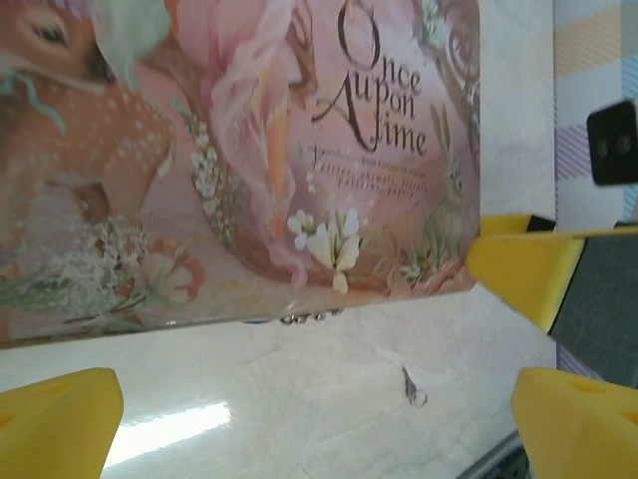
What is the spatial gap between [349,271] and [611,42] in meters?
0.743

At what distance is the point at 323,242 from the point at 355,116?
0.053 metres

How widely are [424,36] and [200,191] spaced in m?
0.147

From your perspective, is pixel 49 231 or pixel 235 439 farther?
pixel 235 439

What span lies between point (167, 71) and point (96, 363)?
129mm

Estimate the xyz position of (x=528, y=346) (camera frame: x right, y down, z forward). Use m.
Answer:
(0.284, 0.139, 0.511)

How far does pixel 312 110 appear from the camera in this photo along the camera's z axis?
13.9 centimetres

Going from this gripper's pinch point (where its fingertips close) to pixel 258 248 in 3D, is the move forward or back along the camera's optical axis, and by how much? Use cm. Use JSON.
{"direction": "forward", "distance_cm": 2.9}

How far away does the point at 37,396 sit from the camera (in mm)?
75

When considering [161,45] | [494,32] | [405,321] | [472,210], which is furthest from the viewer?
[494,32]

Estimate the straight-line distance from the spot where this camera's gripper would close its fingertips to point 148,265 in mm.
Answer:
52

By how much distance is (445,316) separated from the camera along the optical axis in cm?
36.5

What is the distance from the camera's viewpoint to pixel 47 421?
2.72 inches

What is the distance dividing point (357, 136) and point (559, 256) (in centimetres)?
8.6

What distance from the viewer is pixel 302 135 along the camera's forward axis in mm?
136

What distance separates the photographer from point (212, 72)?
11.2 centimetres

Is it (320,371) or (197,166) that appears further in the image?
(320,371)

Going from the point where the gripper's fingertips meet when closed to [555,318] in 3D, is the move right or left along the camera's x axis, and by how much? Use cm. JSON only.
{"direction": "right", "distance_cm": 8.5}

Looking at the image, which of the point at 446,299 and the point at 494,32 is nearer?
the point at 446,299

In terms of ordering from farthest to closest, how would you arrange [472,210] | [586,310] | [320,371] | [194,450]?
[320,371] > [472,210] > [194,450] > [586,310]

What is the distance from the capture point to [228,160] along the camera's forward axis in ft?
0.378

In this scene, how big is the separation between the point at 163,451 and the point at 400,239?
0.491 feet

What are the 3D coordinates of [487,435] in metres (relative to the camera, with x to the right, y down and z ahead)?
(0.191, 0.212, 0.423)

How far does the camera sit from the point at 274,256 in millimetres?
126

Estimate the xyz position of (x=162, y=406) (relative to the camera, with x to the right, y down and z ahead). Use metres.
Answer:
(-0.072, 0.079, 0.186)

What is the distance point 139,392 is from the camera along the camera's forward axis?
17.9cm

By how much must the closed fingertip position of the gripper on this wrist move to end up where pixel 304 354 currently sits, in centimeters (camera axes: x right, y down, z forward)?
(-0.6, 3.7, 15.4)
